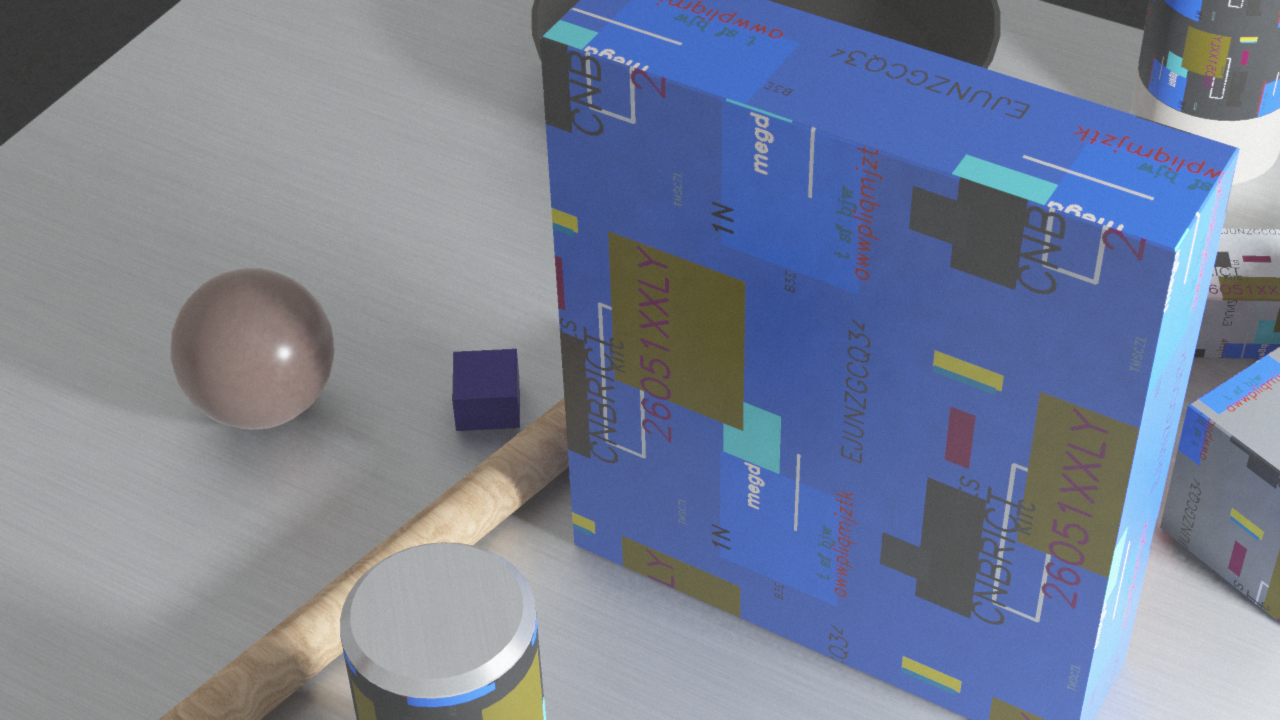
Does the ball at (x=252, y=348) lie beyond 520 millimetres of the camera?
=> yep
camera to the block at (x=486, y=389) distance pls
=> 920 millimetres
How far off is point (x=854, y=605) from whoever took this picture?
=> 807 millimetres
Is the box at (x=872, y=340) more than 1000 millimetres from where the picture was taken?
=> nope
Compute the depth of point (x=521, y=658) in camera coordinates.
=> 696 millimetres
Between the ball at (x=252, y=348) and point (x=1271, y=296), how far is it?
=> 444 millimetres
